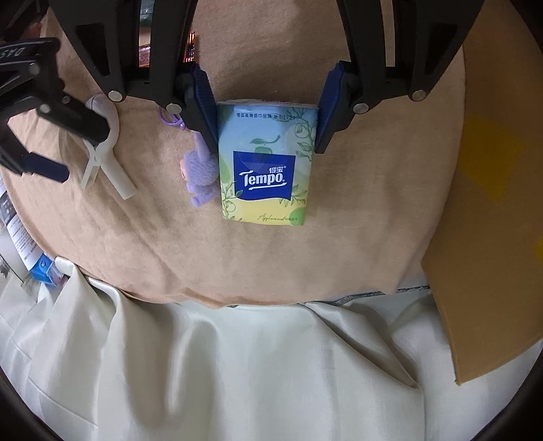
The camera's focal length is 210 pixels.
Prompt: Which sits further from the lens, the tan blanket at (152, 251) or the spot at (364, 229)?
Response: The tan blanket at (152, 251).

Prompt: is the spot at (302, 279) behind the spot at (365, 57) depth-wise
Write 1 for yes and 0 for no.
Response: 1

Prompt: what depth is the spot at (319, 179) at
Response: 0.146 m.

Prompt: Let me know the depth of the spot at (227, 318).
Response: 0.278 m.

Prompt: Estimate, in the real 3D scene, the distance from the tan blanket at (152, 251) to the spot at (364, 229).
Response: 0.222 m.

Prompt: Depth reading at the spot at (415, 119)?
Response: 0.112 m.

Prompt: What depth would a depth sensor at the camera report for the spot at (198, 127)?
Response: 0.092 m.

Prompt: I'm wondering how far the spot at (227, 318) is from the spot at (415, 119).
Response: 0.329 m.

